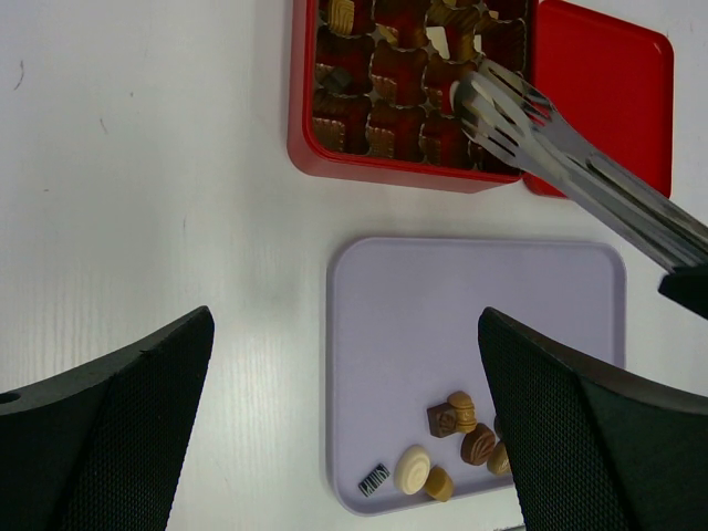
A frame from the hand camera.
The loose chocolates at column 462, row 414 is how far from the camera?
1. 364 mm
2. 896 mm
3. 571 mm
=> 1.
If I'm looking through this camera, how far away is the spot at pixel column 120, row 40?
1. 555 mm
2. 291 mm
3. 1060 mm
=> 2.
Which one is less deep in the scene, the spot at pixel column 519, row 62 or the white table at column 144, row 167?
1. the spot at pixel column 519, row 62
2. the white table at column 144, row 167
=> 2.
